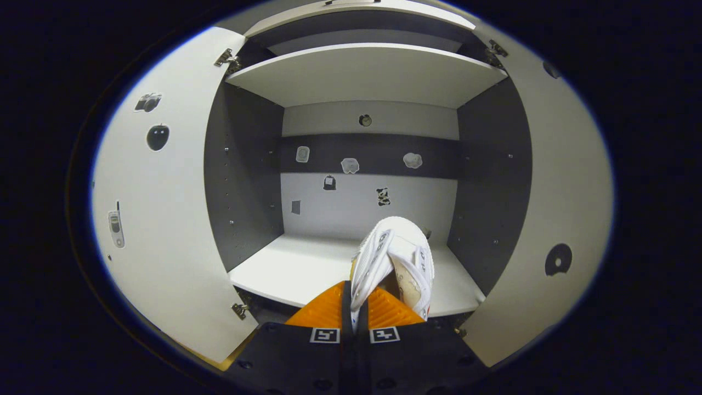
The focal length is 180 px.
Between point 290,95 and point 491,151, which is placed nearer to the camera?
point 491,151

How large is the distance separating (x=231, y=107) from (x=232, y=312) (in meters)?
0.473

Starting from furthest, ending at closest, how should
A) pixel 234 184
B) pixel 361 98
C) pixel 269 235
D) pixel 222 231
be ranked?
pixel 269 235
pixel 361 98
pixel 234 184
pixel 222 231

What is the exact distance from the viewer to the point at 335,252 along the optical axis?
1.336 ft

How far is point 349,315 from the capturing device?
84 millimetres

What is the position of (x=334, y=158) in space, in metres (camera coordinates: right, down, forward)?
(-0.047, -0.128, 0.438)

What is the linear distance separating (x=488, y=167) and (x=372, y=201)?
29.4 centimetres

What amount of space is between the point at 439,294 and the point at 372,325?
0.781 ft

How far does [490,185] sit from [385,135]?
27.9 centimetres

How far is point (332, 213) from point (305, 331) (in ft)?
1.360

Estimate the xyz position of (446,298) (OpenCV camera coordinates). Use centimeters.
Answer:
(16.1, 18.8, 22.4)

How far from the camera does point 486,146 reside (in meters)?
0.243

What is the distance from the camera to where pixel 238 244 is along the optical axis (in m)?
0.304

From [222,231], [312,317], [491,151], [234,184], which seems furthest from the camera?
[234,184]

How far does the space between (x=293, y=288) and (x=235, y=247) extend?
0.157 m

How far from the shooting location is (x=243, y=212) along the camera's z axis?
326mm

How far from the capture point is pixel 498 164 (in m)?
0.211

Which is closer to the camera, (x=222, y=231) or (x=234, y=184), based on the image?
(x=222, y=231)

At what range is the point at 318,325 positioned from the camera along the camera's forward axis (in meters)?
0.072

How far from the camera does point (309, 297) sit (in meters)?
0.242

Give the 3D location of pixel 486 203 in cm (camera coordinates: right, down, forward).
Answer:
(24.9, 0.2, 25.5)

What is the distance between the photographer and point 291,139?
439 millimetres

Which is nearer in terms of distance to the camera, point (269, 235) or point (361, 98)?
point (361, 98)
